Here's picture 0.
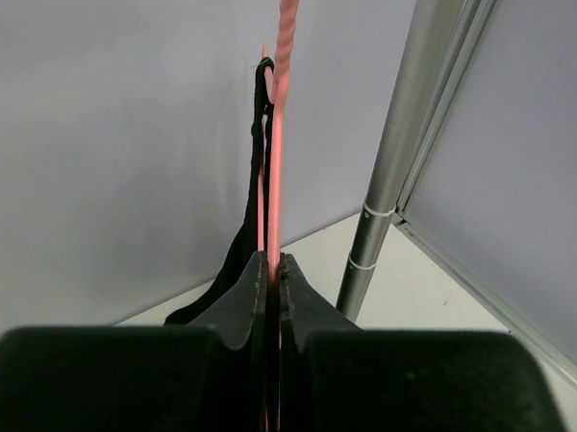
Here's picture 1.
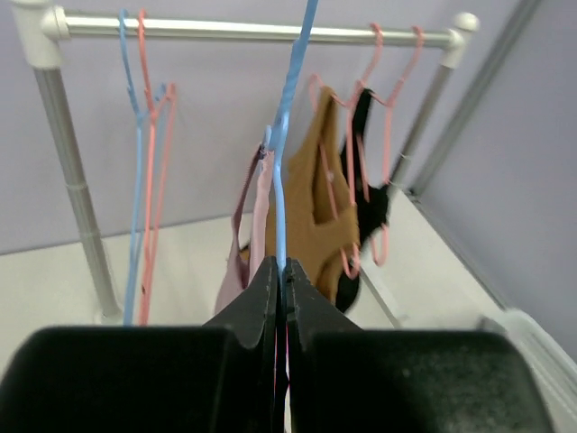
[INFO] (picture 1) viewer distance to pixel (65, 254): 0.708 metres
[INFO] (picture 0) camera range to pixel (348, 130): 0.534 metres
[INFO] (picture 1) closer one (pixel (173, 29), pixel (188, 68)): Pixel (173, 29)
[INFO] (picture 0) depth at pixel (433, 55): 0.178 metres
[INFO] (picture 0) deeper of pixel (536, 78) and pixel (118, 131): Pixel (536, 78)
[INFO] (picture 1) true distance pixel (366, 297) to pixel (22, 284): 0.680 metres
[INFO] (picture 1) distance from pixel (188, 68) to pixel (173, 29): 0.256 metres
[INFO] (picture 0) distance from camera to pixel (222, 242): 0.534 metres
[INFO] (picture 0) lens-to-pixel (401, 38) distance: 0.475 metres
